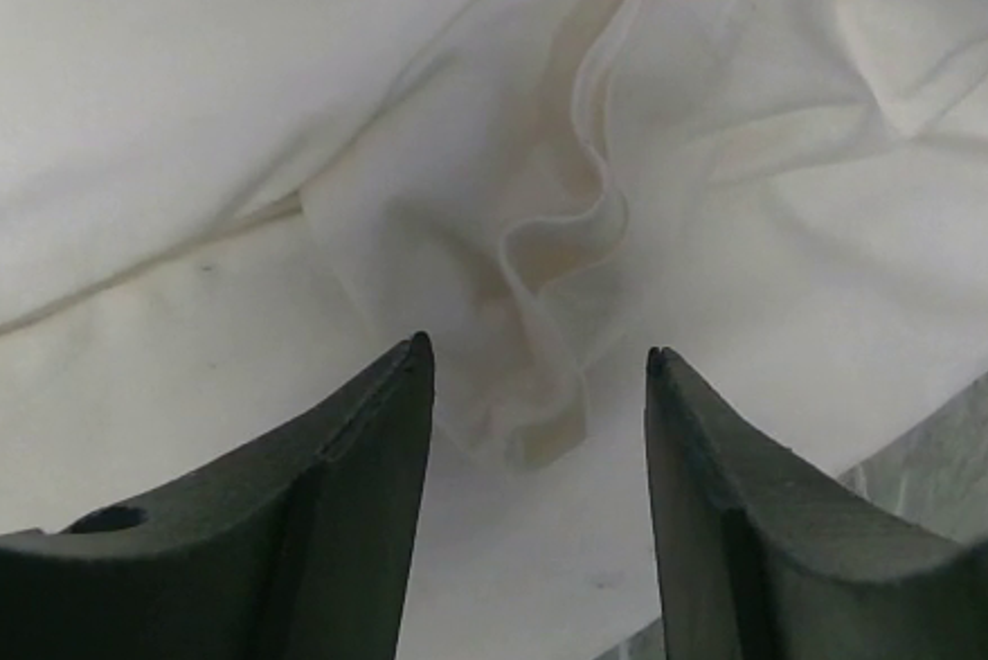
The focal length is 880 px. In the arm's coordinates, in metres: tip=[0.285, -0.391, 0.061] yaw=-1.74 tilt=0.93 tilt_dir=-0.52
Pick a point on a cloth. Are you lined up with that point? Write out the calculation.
Cloth: pixel (932, 143)
Where the gripper would land if lowered straight down: (473, 341)
Gap right in the picture ≈ 0.130 m
Gap up in the picture ≈ 0.048 m
Picture right, in the arm's axes = (cos(yaw), sin(yaw)) = (cos(-1.74), sin(-1.74)) = (-0.168, -0.986)
Picture up, in the arm's axes = (-sin(yaw), cos(yaw)) = (0.986, -0.168)
Move = gap right × picture right + gap up × picture up = 0.130 × (-0.168, -0.986) + 0.048 × (0.986, -0.168) = (0.025, -0.136) m
Target = tip + move = (0.285, -0.391) + (0.025, -0.136) = (0.310, -0.527) m
Distance to move = √(0.025² + (-0.136)²) = 0.138 m
Lined up (within 0.02 m)? 0.138 ≥ 0.02, so no
